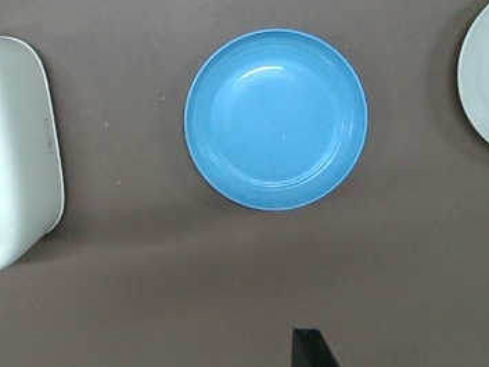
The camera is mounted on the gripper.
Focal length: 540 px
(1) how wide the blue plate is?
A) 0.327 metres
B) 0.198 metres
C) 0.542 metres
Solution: B)
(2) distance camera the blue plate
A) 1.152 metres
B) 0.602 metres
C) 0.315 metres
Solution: B)
